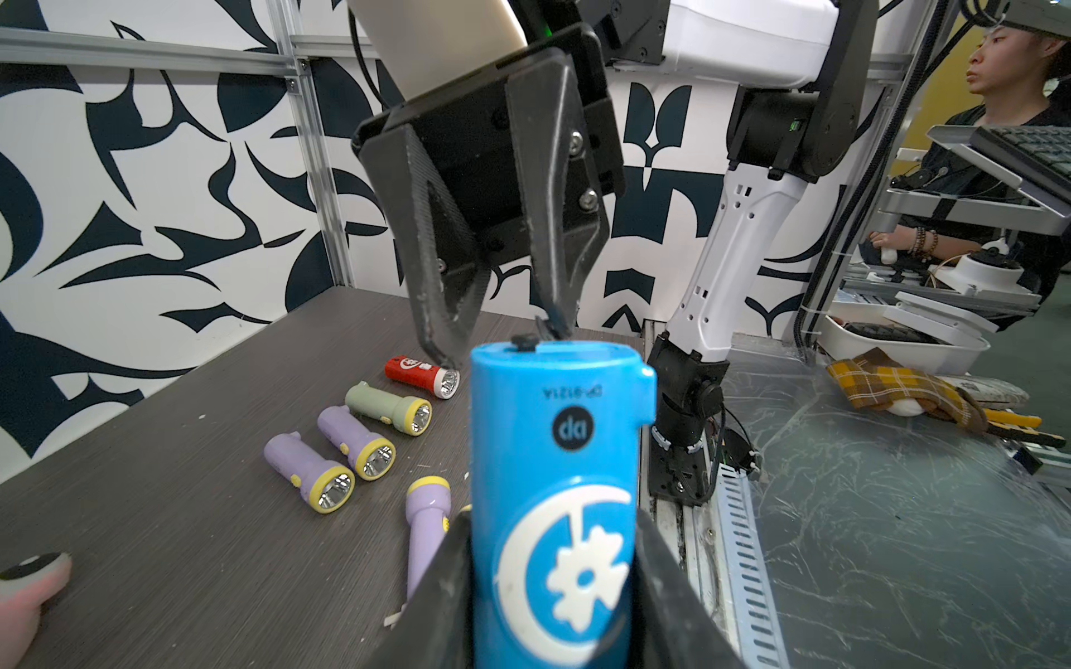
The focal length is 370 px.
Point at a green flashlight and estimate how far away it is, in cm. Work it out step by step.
Pixel: (403, 412)
Edges: (345, 395), (429, 421)
Span in the image = √((429 - 345)² + (421 - 395)²) = 88 px
Physical span ≈ 12.6 cm
Distance = focal length × physical span / span in the image = 370 × 12.6 / 88 = 53.0 cm
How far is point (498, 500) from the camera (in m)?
0.069
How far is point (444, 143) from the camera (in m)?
0.140
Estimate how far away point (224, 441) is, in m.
0.489
